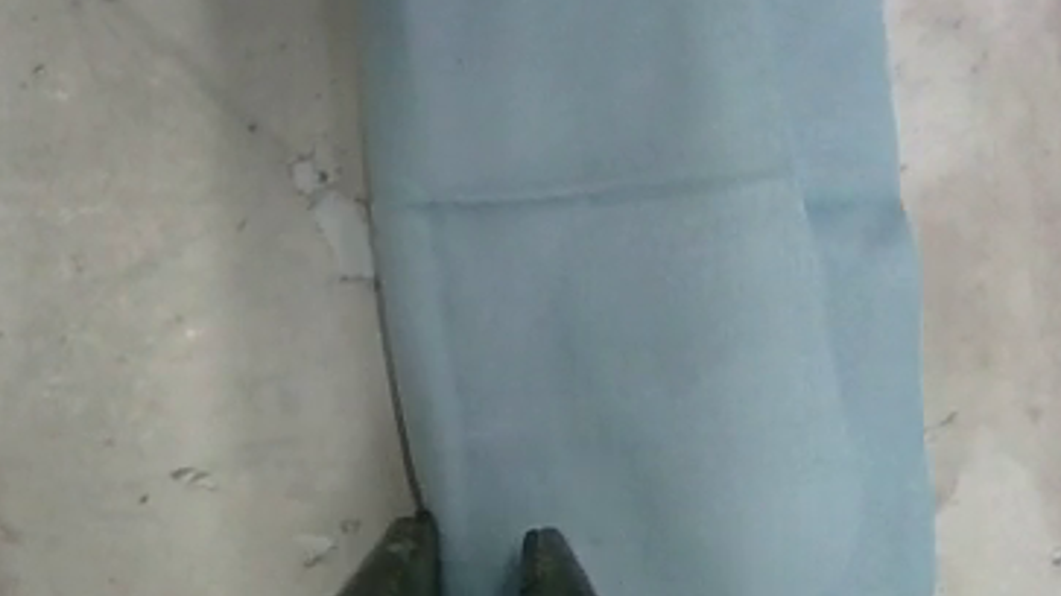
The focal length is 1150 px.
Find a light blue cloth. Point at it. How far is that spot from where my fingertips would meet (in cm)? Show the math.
Where the fingertips would meet: pixel (490, 556), depth ≈ 14.9 cm
Light blue cloth: pixel (647, 258), depth ≈ 15.4 cm
Ahead = object depth − fingertip depth = 15.4 − 14.9 = 0.5 cm
Right of the fingertips ≈ 2.1 cm
Down from the fingertips ≈ -3.9 cm
Total distance = √(ahead² + right² + down²) = √(0.5² + 2.1² + (-3.9)²) = 4.5 cm
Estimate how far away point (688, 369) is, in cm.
15.3
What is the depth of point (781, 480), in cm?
15.4
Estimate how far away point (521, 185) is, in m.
0.154
